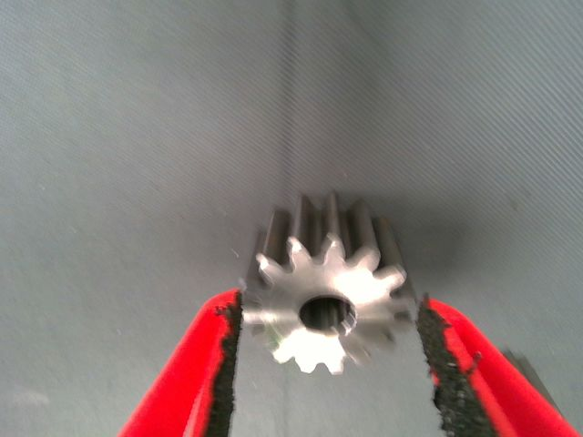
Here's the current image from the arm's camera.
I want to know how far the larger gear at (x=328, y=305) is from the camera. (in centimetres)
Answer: About 10.4 centimetres.
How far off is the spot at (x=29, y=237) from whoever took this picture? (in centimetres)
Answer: About 12.9 centimetres.
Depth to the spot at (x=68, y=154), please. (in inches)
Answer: About 4.3 inches.
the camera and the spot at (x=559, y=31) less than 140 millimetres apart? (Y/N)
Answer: Y.
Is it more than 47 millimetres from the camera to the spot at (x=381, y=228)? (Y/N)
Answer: Y.
